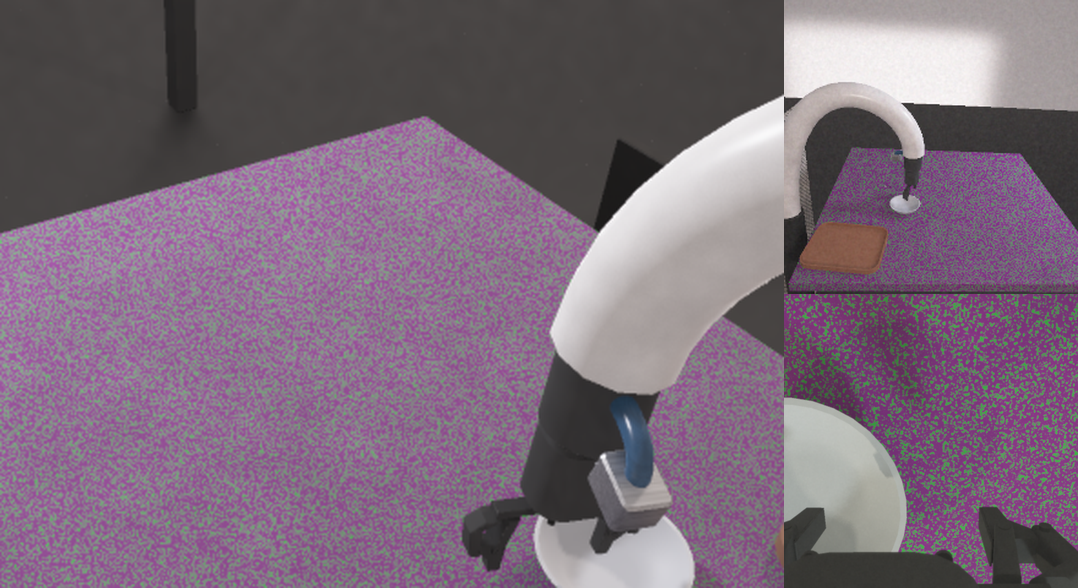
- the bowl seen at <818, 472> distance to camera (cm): 15
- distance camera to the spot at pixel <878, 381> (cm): 15
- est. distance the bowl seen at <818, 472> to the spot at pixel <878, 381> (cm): 6
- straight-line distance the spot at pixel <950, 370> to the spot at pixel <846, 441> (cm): 7
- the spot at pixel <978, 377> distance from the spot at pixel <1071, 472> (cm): 8
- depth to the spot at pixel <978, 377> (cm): 15
